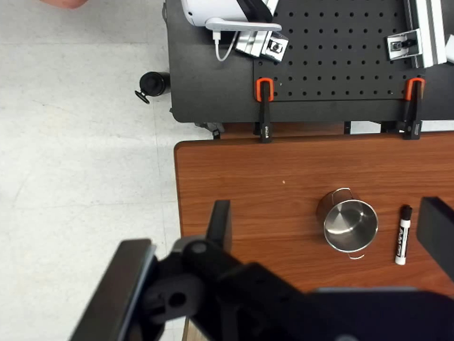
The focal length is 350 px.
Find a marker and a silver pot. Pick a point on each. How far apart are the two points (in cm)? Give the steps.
Marker: at (403, 236), depth ≈ 69.2 cm
Silver pot: at (351, 227), depth ≈ 66.7 cm
Gap across the image ≈ 11.2 cm
Depth gap = 69.2 − 66.7 = 2.5 cm
Distance = √(gap across the image² + depth gap²) = √(11.2² + 2.5²) = 11.5 cm
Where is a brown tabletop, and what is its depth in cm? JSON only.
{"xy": [257, 175], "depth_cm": 64.1}
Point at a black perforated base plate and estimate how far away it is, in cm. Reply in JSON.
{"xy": [332, 52], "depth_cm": 60.1}
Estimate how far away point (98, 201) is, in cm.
140.0
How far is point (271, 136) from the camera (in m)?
0.609
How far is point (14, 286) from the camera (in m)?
1.456
